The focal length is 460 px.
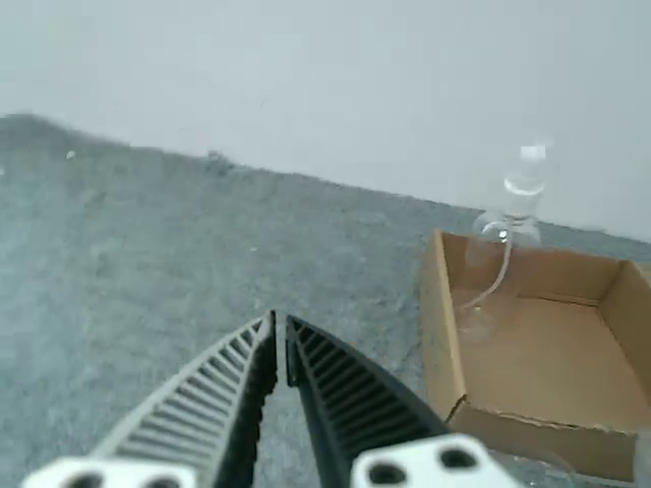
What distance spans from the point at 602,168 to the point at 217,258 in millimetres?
433

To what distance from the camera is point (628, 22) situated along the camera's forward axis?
42.7 cm

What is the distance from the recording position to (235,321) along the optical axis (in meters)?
0.387

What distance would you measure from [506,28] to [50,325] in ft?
1.616

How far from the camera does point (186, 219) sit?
1.634 feet

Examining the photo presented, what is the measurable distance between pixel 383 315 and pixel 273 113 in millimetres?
291

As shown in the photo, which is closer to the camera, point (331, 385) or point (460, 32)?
point (331, 385)

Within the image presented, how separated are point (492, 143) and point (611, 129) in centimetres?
11.9

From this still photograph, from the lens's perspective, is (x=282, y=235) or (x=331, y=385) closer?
(x=331, y=385)

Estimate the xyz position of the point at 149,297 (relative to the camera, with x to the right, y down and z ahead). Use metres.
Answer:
(-0.153, 0.044, 0.403)

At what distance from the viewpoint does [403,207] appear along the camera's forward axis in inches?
21.11

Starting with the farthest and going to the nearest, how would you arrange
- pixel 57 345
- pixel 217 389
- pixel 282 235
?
1. pixel 282 235
2. pixel 57 345
3. pixel 217 389

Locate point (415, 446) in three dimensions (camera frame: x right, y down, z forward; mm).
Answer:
(15, 32, 74)

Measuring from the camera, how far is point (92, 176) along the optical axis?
0.545 m

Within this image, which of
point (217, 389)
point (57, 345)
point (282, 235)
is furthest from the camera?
point (282, 235)

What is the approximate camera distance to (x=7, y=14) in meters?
0.564

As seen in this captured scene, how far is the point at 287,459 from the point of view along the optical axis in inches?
10.95

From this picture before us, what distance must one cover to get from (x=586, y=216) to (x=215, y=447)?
0.579 meters

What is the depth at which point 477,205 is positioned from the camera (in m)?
0.568

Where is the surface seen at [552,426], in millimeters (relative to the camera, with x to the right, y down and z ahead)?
(132, 103, 265)

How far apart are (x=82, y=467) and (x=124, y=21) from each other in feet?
1.903

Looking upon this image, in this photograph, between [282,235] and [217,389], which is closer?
[217,389]

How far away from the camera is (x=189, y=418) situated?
8.7 cm
